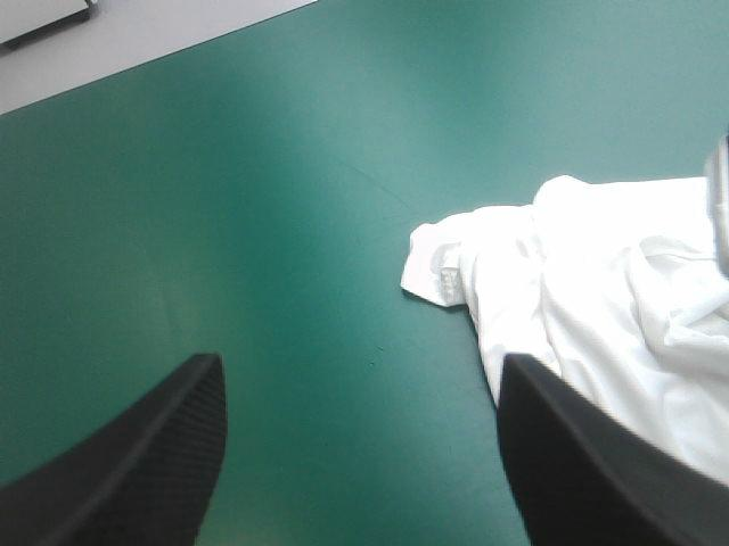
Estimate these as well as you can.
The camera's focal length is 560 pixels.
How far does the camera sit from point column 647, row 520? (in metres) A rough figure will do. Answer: The depth is 0.06 m.
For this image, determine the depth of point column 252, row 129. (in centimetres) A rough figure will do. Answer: Close to 60 cm.
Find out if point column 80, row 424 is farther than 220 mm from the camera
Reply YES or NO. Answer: YES
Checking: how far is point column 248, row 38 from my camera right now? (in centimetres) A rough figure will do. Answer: About 67 cm from the camera.
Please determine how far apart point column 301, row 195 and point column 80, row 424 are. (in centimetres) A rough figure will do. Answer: Straight line: 28 cm.
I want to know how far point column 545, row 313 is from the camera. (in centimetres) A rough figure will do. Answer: That's 44 cm.
